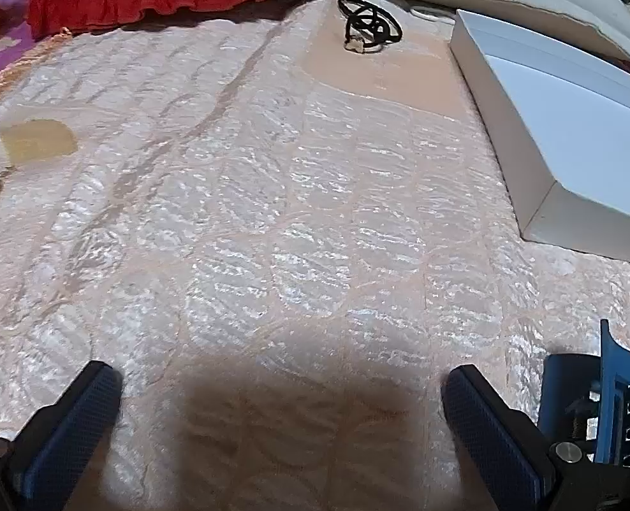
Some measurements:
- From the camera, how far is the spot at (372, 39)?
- approximately 255 mm
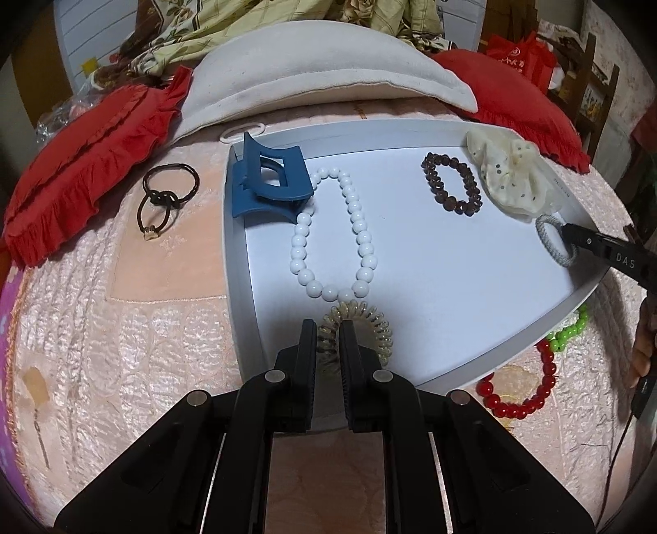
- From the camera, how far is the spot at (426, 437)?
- approximately 51 mm
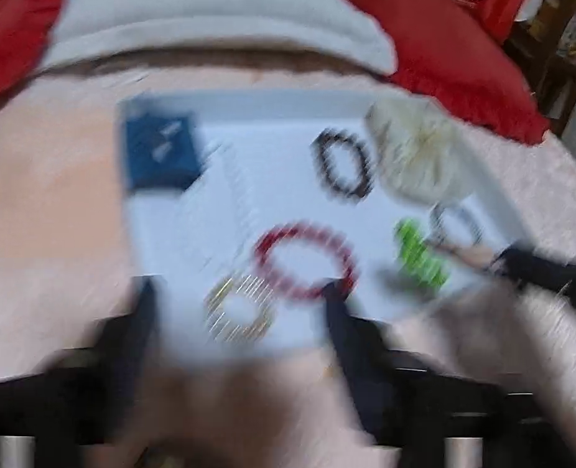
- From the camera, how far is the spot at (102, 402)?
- approximately 75 mm
